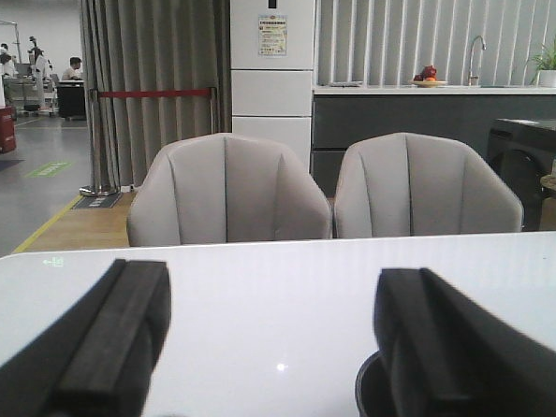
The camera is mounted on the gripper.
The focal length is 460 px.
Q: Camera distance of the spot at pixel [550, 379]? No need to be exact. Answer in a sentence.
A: The camera is separated from the spot at pixel [550, 379] by 3 inches.
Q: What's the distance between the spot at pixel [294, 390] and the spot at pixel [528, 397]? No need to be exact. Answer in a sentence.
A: The vector from the spot at pixel [294, 390] to the spot at pixel [528, 397] has a length of 18 inches.
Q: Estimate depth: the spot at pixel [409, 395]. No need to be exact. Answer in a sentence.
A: The camera sees the spot at pixel [409, 395] at a depth of 4 inches.
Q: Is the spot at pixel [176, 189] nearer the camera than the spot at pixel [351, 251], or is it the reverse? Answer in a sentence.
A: Between the spot at pixel [176, 189] and the spot at pixel [351, 251], the one closer to the camera is the spot at pixel [351, 251].
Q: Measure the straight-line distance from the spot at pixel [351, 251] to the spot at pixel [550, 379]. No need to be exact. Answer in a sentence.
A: Taking depth into account, the spot at pixel [351, 251] and the spot at pixel [550, 379] are 32 inches apart.
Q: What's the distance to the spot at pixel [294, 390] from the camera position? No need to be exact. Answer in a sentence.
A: From the viewpoint of this photo, the spot at pixel [294, 390] is 20 inches away.
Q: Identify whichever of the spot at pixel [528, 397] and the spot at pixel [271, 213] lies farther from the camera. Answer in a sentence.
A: Out of the spot at pixel [528, 397] and the spot at pixel [271, 213], the one further from the camera is the spot at pixel [271, 213].
